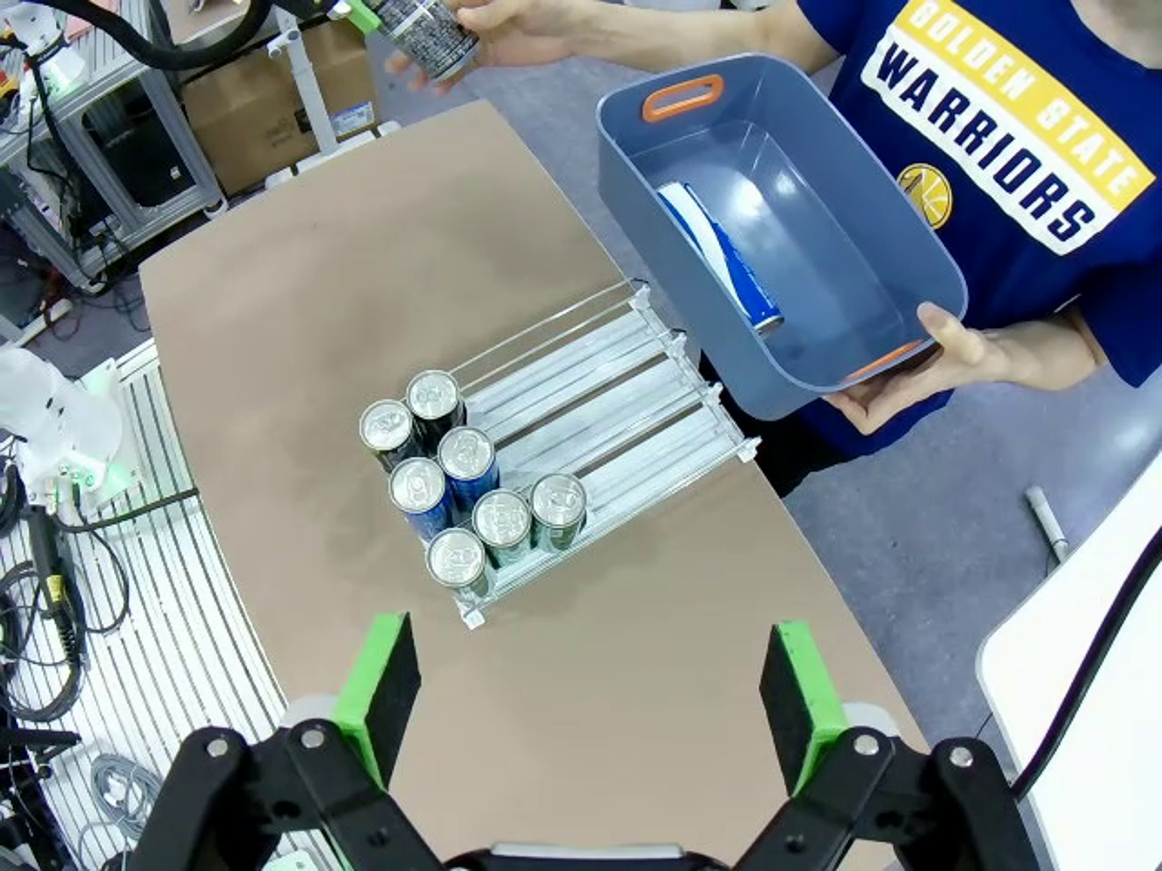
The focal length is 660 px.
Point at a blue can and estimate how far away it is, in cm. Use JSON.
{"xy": [418, 485], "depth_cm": 57.2}
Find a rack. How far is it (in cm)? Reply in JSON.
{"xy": [594, 394], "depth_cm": 76.2}
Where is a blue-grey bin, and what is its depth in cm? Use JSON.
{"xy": [739, 127], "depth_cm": 54.7}
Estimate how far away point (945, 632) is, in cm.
160.6
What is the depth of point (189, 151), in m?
1.519
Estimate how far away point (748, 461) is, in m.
0.749
